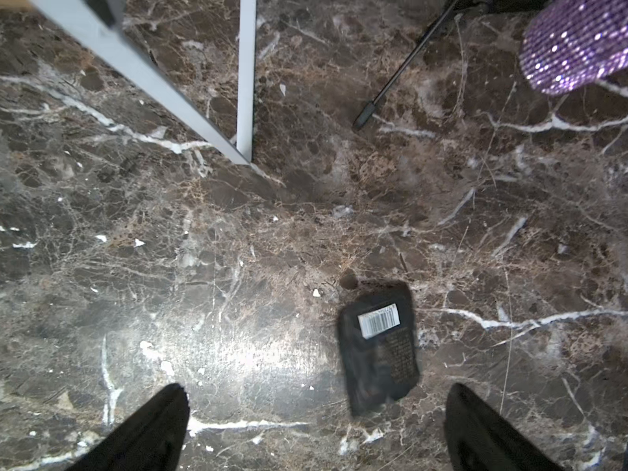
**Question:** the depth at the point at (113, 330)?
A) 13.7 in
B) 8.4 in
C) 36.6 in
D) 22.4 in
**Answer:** B) 8.4 in

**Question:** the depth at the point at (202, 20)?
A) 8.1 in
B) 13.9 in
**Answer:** A) 8.1 in

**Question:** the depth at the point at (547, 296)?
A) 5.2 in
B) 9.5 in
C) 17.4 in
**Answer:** B) 9.5 in

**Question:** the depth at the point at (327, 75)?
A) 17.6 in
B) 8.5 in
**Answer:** B) 8.5 in

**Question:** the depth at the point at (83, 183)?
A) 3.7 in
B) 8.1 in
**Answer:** B) 8.1 in

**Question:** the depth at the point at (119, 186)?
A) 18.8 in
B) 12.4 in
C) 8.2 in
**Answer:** C) 8.2 in

